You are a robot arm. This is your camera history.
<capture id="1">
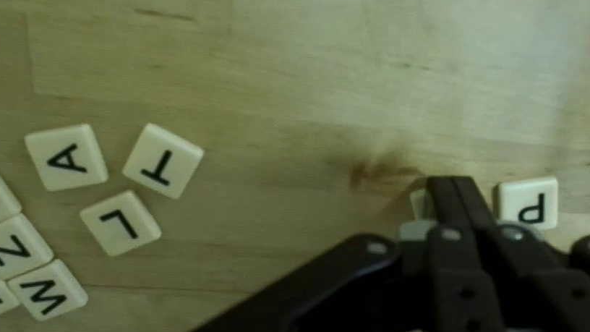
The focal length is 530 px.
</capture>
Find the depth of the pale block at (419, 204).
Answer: 17cm
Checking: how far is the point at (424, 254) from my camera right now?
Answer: 12cm
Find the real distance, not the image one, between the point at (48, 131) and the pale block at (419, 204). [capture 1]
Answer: 11cm
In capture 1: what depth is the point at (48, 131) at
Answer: 17cm
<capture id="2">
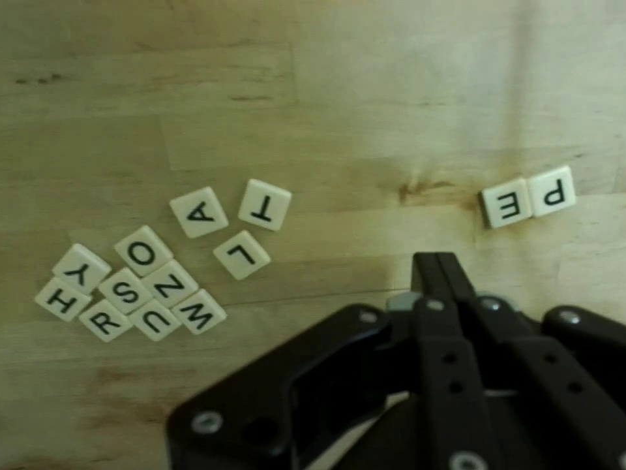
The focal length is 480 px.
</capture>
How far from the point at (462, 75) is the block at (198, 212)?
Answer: 12cm
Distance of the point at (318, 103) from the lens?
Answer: 19cm
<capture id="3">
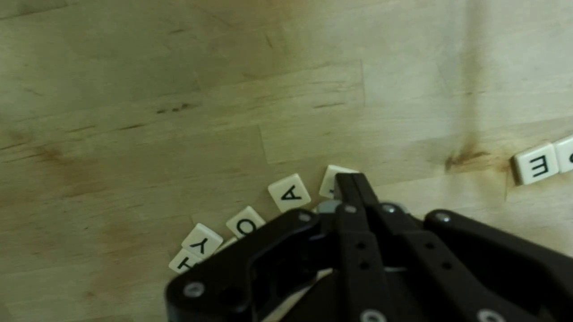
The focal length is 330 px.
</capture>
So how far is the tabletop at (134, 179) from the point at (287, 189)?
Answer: 9cm
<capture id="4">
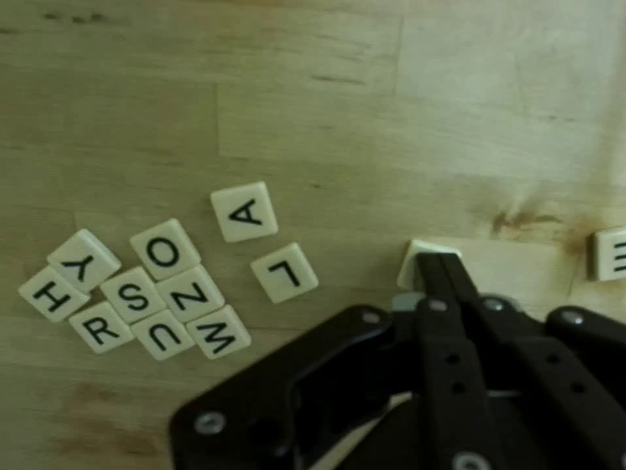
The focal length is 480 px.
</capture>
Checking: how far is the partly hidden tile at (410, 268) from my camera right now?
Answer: 17cm
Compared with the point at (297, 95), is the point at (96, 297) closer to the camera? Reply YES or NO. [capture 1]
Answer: NO
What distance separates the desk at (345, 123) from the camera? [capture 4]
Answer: 15cm
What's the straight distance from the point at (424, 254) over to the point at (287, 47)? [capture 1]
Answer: 7cm
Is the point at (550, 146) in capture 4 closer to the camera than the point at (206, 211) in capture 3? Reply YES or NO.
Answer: YES
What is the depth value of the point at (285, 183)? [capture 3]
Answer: 18cm
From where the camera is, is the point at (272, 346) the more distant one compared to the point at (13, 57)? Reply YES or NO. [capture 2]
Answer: YES
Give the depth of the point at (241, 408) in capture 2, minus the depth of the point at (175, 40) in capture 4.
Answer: -6cm
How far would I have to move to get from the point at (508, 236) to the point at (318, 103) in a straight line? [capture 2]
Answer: 10cm
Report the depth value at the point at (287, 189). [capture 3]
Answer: 18cm
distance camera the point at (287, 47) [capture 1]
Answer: 15cm
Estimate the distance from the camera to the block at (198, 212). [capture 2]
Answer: 21cm
